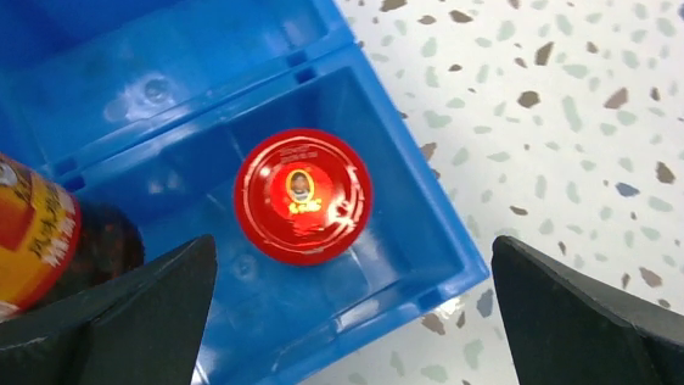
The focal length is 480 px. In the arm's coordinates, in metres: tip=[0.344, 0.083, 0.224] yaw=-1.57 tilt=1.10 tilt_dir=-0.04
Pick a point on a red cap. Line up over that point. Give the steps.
Red cap: pixel (303, 188)
Going straight down, the gripper lands at: (329, 278)
Error right in the image: about -0.018 m
Error up in the image: about 0.036 m
Image right, in the arm's axes = (cos(yaw), sin(yaw)) = (cos(-1.57), sin(-1.57)) = (0.001, -1.000)
Image up, in the arm's axes = (-sin(yaw), cos(yaw)) = (1.000, 0.001)
Move = error right * image right + error up * image up = -0.018 * (0.001, -1.000) + 0.036 * (1.000, 0.001) = (0.036, 0.018) m
New position = tip + move = (0.344, 0.083) + (0.036, 0.018) = (0.380, 0.101) m
Distance to move = sqrt(0.036^2 + 0.018^2) = 0.040 m
Already lined up (within 0.02 m)? 0.040 >= 0.02, so no
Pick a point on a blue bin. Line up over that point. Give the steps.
Blue bin: pixel (149, 31)
Going straight down, the gripper lands at: (329, 278)
Error right in the image: about -0.147 m
Error up in the image: about 0.191 m
Image right, in the arm's axes = (cos(yaw), sin(yaw)) = (cos(-1.57), sin(-1.57)) = (0.001, -1.000)
Image up, in the arm's axes = (-sin(yaw), cos(yaw)) = (1.000, 0.001)
Move = error right * image right + error up * image up = -0.147 * (0.001, -1.000) + 0.191 * (1.000, 0.001) = (0.191, 0.147) m
New position = tip + move = (0.344, 0.083) + (0.191, 0.147) = (0.535, 0.230) m
Distance to move = sqrt(0.191^2 + 0.147^2) = 0.241 m
Already lined up (within 0.02 m)? 0.241 >= 0.02, so no
